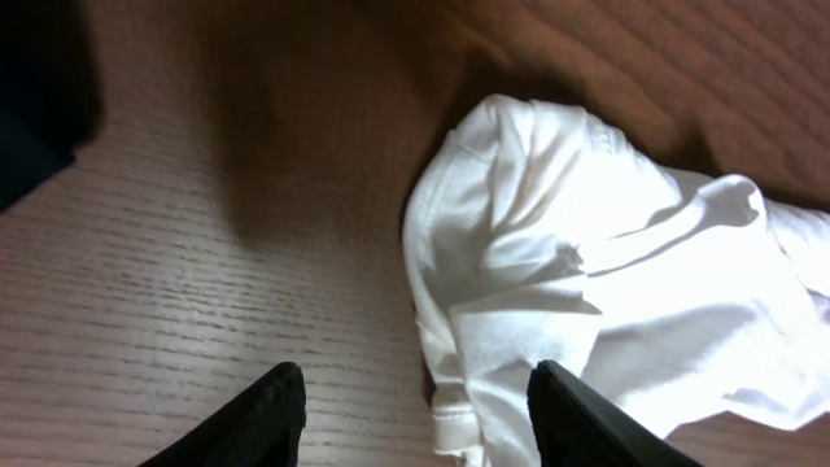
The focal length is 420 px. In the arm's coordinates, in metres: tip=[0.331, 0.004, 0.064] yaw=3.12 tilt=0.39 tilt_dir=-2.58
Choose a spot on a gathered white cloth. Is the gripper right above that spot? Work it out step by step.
Gathered white cloth: pixel (601, 261)
Where the gripper would land: (352, 276)
Error right in the picture ≈ 0.093 m
Error up in the picture ≈ 0.006 m
Picture right, in the arm's axes = (cos(yaw), sin(yaw)) = (cos(3.12), sin(3.12)) = (-1.000, 0.022)
Picture up, in the arm's axes = (-sin(yaw), cos(yaw)) = (-0.022, -1.000)
Move = error right · picture right + error up · picture up = 0.093 · (-1.000, 0.022) + 0.006 · (-0.022, -1.000) = (-0.093, -0.004) m
New position = tip + move = (0.331, 0.004) + (-0.093, -0.004) = (0.238, 0.000) m
Distance to move = √((-0.093)² + (-0.004)²) = 0.093 m
Lined up (within 0.02 m)? 0.093 ≥ 0.02, so no
